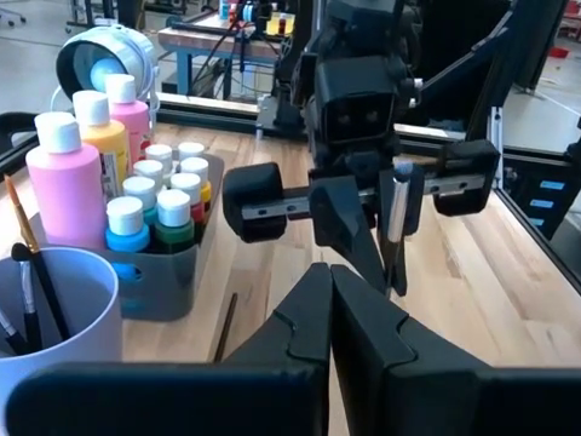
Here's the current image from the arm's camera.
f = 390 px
depth check: the spot at (444, 136) beyond the spot at (450, 223)? Answer yes or no.
Yes.
How far from the camera would you say the spot at (58, 373) is? No need to be exact. Reply in plain English.
The spot at (58, 373) lies at roughly 0.03 m from the camera.
Tell me the distance from the viewpoint to the spot at (525, 22). No need to be exact. Reply in plain English.
The camera's distance to the spot at (525, 22) comes out to 0.63 m.
How far away from the viewer does the spot at (270, 26) sit? No need to be exact. Reply in plain English.
The spot at (270, 26) lies at roughly 1.71 m from the camera.
From the camera, how far is the spot at (559, 351)? No need to be exact. Reply in plain English.
The image puts the spot at (559, 351) at a depth of 0.37 m.
